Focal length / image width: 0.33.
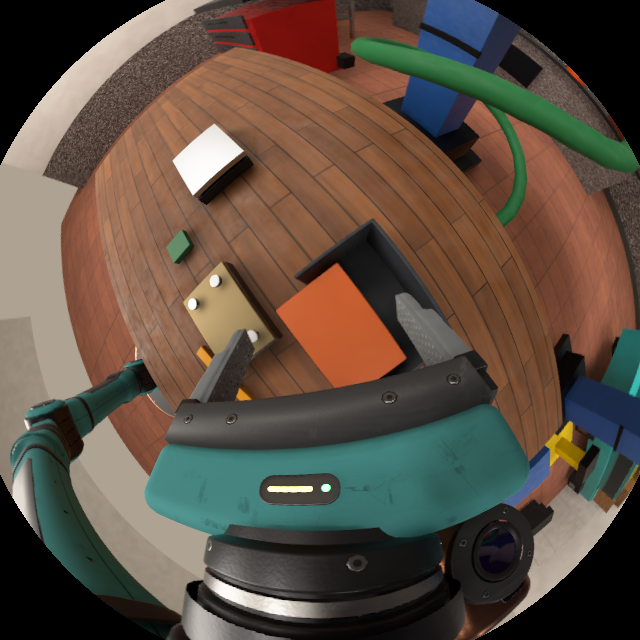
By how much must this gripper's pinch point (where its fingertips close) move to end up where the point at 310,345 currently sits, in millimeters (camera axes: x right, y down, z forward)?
(-13, 31, 128)

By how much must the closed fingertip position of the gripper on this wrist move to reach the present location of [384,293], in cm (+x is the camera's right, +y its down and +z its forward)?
(10.4, -4.6, 18.2)

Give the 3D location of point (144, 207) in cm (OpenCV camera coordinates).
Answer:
(-46.7, -29.9, 37.8)

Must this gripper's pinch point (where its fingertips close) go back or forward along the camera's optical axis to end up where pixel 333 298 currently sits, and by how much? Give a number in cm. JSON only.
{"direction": "forward", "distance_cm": 12.0}

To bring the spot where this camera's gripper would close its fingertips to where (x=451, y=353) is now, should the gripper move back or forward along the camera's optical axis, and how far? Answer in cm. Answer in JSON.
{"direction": "back", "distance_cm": 7.4}

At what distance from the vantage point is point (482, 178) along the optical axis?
3.303 ft

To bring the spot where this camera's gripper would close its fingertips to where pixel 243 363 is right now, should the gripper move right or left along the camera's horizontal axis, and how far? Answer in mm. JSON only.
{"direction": "left", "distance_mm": 53}

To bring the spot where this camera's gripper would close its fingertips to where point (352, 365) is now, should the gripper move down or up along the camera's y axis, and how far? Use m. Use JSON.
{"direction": "down", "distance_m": 0.057}

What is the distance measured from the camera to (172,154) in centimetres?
35.9

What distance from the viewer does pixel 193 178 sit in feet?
1.011

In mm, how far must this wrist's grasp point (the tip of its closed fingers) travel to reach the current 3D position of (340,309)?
124

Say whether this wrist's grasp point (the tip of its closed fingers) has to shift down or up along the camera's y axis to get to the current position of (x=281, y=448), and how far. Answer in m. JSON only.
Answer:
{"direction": "down", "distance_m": 0.033}

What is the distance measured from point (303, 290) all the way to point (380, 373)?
0.494 ft

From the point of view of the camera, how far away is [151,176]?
14.58 inches

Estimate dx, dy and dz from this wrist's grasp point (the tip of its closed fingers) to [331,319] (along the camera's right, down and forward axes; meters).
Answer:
(0.014, -0.003, 0.122)

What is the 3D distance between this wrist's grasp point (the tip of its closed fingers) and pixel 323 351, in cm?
13.3

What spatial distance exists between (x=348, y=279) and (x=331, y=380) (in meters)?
0.136

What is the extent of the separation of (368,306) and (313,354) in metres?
0.095

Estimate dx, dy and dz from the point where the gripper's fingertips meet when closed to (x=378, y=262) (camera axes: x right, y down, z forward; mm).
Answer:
(95, -96, 179)

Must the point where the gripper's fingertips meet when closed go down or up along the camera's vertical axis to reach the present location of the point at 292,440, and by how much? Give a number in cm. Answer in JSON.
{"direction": "down", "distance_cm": 3.0}
